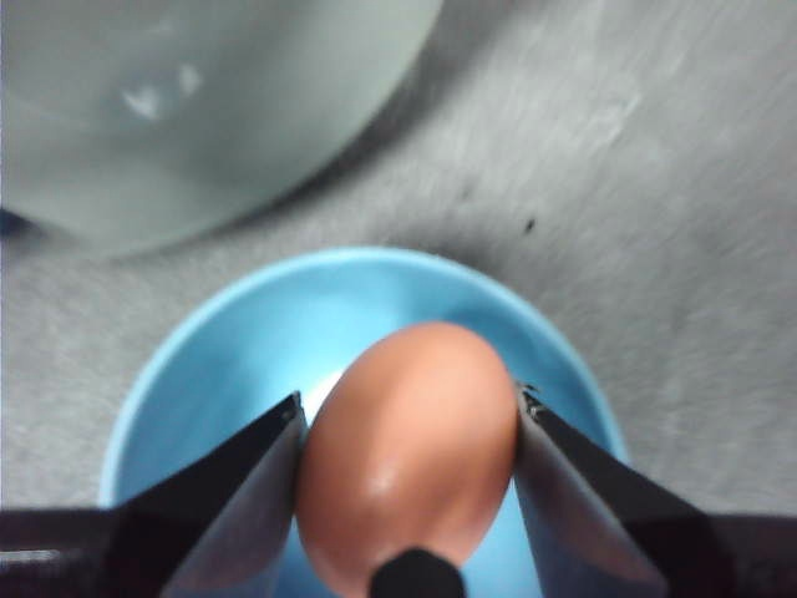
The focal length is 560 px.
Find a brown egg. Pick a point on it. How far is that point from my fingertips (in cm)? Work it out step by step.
Where the fingertips would meet: at (407, 405), depth: about 13.4 cm
Brown egg: at (407, 457), depth: about 9.9 cm
Ahead = object depth - fingertip depth = 9.9 - 13.4 = -3.5 cm
Right of the fingertips: about 0.0 cm
Down from the fingertips: about 0.2 cm
Distance = sqrt(ahead^2 + right^2 + down^2) = sqrt((-3.5)^2 + 0.0^2 + 0.2^2) = 3.5 cm
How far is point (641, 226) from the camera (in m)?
0.190
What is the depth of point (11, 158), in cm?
18.5
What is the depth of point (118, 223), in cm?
16.8
